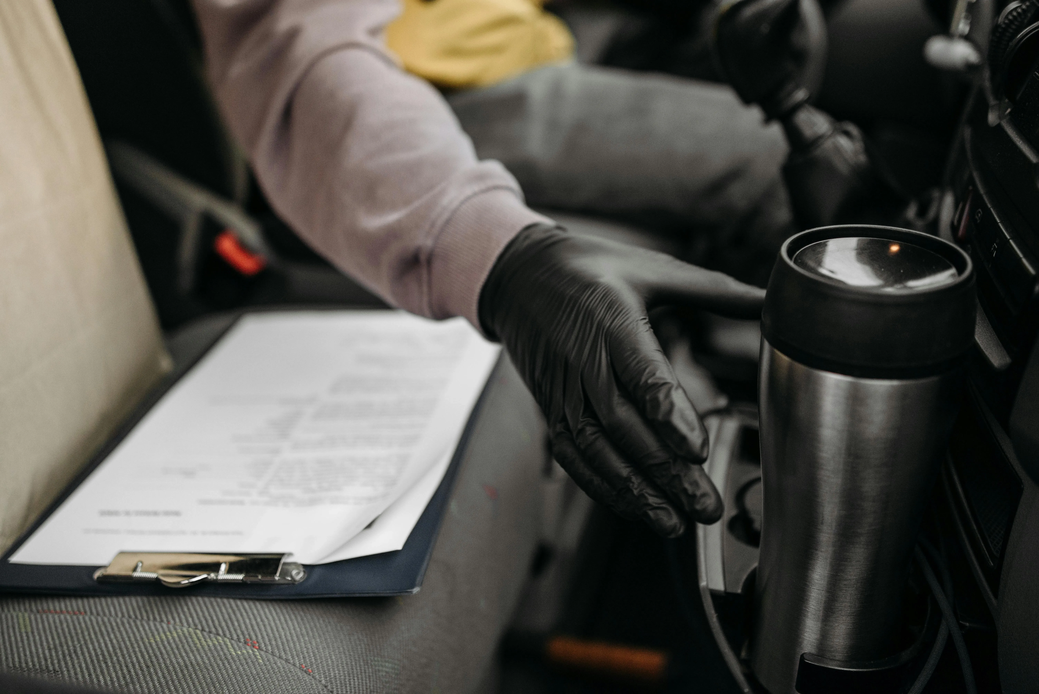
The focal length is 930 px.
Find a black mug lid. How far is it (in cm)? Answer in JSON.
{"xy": [872, 302], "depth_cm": 32.6}
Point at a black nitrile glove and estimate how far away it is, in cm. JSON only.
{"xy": [610, 365], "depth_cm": 43.4}
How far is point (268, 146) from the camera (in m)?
0.669
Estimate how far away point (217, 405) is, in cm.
61.3
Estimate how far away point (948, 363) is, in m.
0.340
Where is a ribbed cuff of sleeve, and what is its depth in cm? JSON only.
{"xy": [473, 250], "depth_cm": 53.4}
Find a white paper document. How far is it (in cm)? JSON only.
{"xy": [285, 444], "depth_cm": 56.4}
